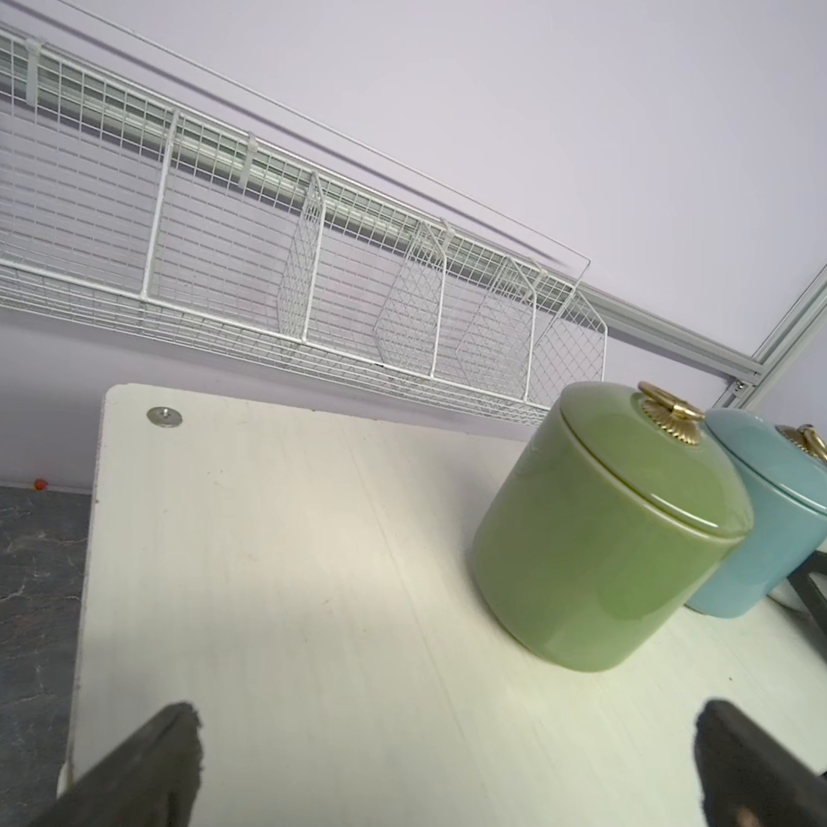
L/R of the green canister located at (606, 539) w.r.t. gripper ... Right
remaining gripper advance to the green canister located at (606, 539) ... 68 millimeters
